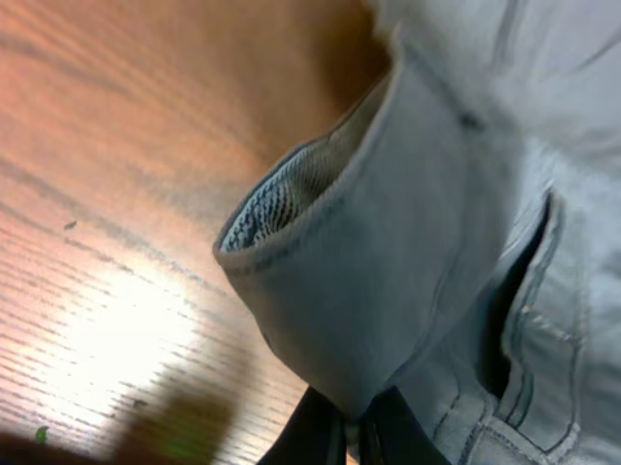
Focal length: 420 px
camera depth of the spot at pixel x=243, y=122: 252 mm
the spot at pixel x=351, y=39 range from camera: 260 mm
the spot at pixel x=232, y=96 depth (from camera): 250 mm
the spot at pixel x=546, y=302 depth estimate: 253 mm
the spot at pixel x=69, y=207 depth estimate: 239 mm
